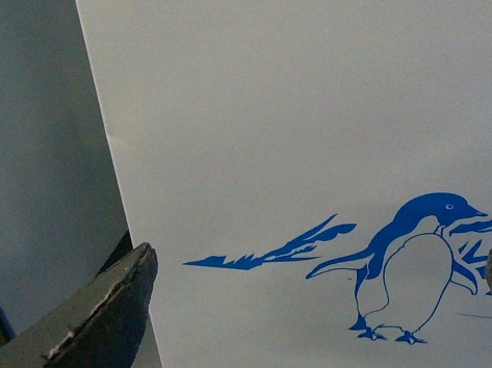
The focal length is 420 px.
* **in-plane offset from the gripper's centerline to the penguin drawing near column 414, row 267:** right 2.8 inches; down 4.2 inches
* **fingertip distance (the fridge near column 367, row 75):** 4.9 inches
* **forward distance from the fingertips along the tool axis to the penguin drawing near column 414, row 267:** 4.5 inches
